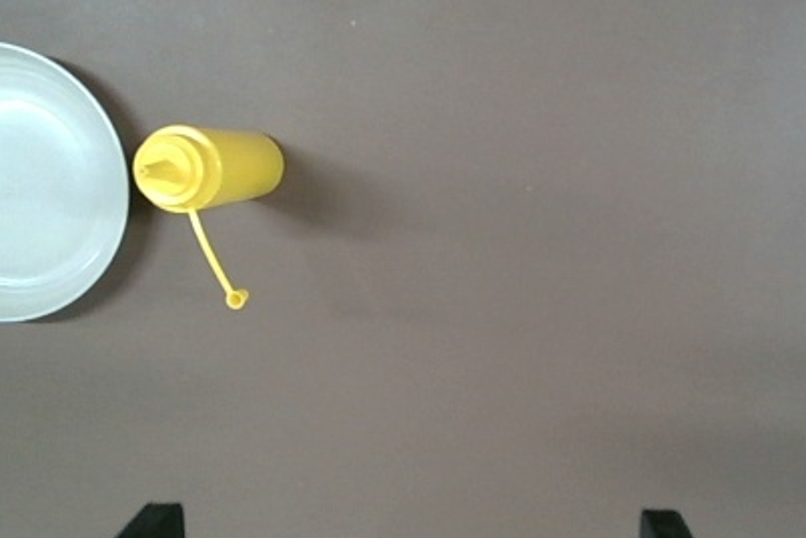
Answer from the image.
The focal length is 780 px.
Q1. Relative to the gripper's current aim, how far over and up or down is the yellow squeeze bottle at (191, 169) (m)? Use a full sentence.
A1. To point right at the yellow squeeze bottle at (191, 169), I need to shift 0.142 m to the left and 0.069 m up.

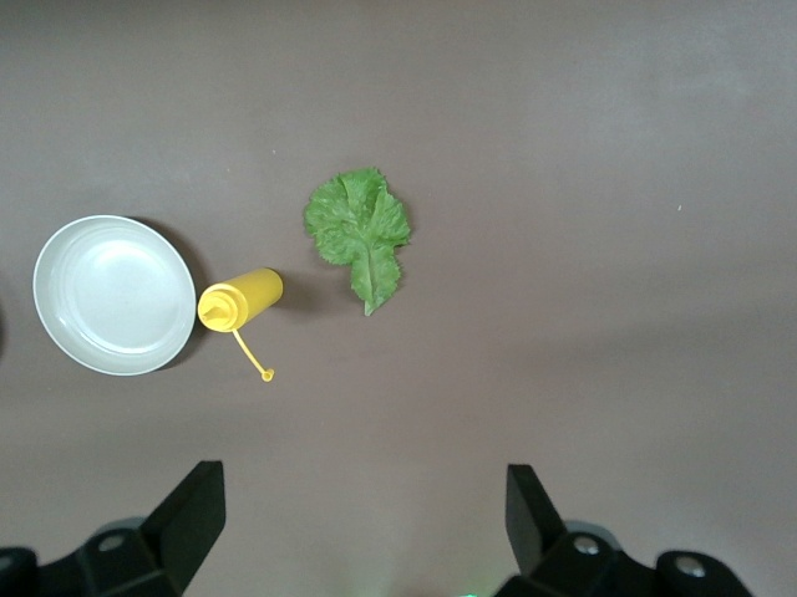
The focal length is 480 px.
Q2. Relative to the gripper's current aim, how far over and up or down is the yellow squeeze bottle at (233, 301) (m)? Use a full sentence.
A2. To point right at the yellow squeeze bottle at (233, 301), I need to shift 0.147 m to the left and 0.024 m up.

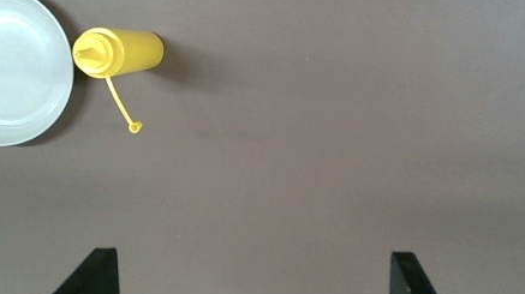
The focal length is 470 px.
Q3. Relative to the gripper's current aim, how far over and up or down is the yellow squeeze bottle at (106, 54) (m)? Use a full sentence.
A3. To point right at the yellow squeeze bottle at (106, 54), I need to shift 0.163 m to the left and 0.063 m up.

